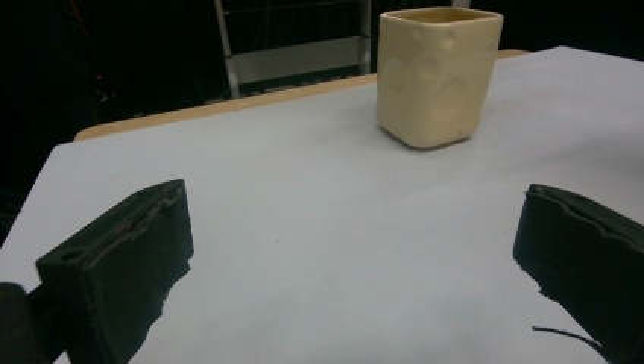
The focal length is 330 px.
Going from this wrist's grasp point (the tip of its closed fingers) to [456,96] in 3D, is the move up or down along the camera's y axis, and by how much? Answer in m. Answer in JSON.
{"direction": "up", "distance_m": 0.082}

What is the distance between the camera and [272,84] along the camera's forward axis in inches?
69.99

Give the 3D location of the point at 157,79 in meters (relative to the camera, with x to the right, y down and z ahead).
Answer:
(-0.793, -0.497, 1.579)

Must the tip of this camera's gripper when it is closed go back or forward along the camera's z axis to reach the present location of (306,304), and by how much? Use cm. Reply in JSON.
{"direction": "forward", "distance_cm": 6.8}

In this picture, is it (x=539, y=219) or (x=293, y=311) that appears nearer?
(x=539, y=219)

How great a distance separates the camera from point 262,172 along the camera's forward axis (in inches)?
11.64

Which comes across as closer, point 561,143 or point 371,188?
point 371,188

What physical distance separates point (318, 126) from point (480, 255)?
0.726ft

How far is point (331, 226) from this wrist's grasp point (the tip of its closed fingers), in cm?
12.1

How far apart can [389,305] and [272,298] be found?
0.065 m

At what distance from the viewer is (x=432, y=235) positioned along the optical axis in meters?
0.220

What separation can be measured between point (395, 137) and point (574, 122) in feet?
0.638

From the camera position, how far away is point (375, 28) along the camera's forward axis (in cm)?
176.1

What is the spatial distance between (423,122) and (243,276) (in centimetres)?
19.8

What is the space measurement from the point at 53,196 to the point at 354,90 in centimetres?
35.9

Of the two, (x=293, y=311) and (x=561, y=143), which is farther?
(x=561, y=143)

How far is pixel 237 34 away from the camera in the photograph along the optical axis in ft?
5.276

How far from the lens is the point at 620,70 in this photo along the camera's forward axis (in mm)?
472

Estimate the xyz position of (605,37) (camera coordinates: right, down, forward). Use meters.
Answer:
(0.715, -0.368, 0.828)

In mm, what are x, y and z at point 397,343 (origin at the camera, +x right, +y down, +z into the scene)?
(37, 79, 161)

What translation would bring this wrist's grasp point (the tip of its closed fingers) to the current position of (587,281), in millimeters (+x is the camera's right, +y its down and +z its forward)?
(47, 14, -44)

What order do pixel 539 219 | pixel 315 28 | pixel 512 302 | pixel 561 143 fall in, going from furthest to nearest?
pixel 315 28, pixel 561 143, pixel 512 302, pixel 539 219

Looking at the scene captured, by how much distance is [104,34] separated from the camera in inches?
58.44

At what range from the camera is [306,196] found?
26.3 centimetres

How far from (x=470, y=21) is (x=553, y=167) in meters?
0.142

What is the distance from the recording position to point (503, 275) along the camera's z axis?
19.2 cm

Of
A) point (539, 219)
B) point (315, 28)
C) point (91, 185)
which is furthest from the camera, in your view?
point (315, 28)
